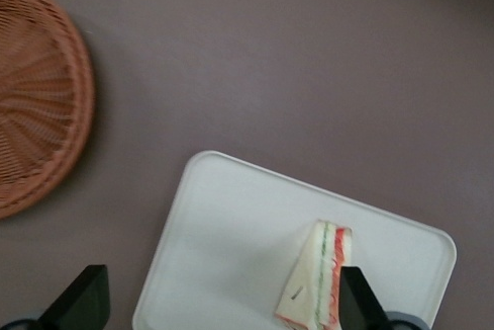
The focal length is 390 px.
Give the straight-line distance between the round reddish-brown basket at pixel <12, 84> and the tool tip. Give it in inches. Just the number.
17.6

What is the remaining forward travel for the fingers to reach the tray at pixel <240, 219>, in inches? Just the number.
13.1

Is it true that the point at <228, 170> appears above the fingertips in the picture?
yes

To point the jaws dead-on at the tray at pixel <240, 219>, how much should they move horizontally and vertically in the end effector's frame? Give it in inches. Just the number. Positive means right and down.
(-0.2, 3.9)

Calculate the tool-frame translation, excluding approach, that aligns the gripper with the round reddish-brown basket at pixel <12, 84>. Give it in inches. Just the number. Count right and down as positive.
(-11.3, -2.9)

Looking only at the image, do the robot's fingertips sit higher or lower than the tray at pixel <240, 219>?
lower

